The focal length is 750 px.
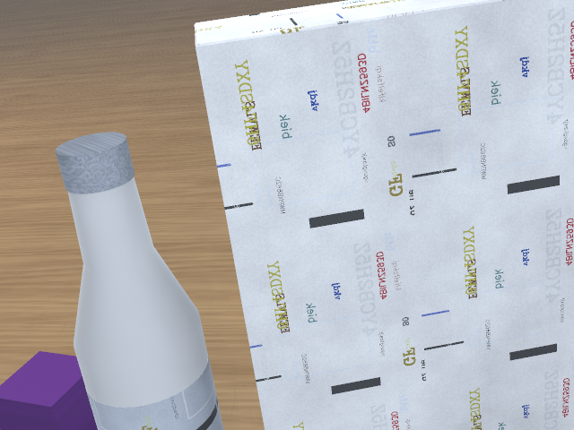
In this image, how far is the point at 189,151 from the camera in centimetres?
104.7

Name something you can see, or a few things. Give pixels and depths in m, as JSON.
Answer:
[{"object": "bottle", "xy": [131, 303], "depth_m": 0.329}, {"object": "cube", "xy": [44, 396], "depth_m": 0.468}]

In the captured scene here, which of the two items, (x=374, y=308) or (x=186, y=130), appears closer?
(x=374, y=308)

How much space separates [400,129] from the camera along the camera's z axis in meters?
0.303

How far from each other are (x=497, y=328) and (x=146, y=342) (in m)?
0.161

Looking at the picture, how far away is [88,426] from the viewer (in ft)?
1.611

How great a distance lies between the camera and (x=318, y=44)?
0.939 feet

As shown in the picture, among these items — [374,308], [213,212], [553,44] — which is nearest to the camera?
[553,44]

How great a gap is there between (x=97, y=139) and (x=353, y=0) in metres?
0.129

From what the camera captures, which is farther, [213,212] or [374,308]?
[213,212]

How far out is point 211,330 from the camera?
60.9 cm

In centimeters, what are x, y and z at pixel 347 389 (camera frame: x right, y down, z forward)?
(2.8, 8.2, 35.0)

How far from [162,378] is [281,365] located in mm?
54

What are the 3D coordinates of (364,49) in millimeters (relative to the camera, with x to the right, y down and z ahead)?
(30, -64, 289)

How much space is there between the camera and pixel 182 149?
3.487 ft

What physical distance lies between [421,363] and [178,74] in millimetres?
1257

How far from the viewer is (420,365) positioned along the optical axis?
1.149 feet

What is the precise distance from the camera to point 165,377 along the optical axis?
337 millimetres
